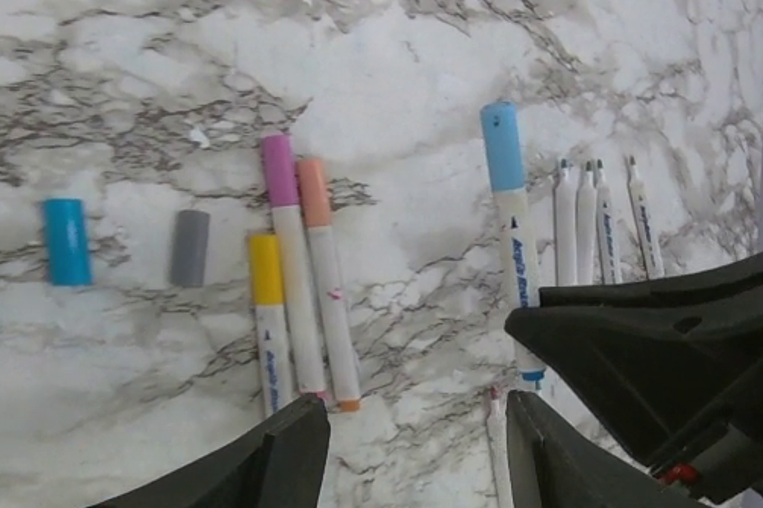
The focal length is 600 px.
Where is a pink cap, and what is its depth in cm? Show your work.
Location: (278, 155)
Edge pixels: (275, 135), (284, 205)
Size in pixels = √((284 − 275)² + (205 − 135)²) = 71 px
Actual size ≈ 3.0 cm
Distance from the camera = focal length × actual size / size in pixels = 600 × 3.0 / 71 = 25.4 cm
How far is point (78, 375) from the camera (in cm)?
21.9
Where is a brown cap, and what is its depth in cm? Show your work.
Location: (314, 200)
Edge pixels: (309, 157), (319, 226)
Size in pixels = √((319 − 309)² + (226 − 157)²) = 70 px
Actual size ≈ 3.1 cm
Distance from the camera = focal length × actual size / size in pixels = 600 × 3.1 / 70 = 26.6 cm
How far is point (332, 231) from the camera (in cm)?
28.9
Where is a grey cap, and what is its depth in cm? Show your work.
Location: (190, 240)
Edge pixels: (185, 286), (194, 209)
Size in pixels = √((194 − 185)² + (286 − 209)²) = 78 px
Actual size ≈ 3.1 cm
Distance from the camera = focal length × actual size / size in pixels = 600 × 3.1 / 78 = 23.8 cm
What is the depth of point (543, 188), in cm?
40.1
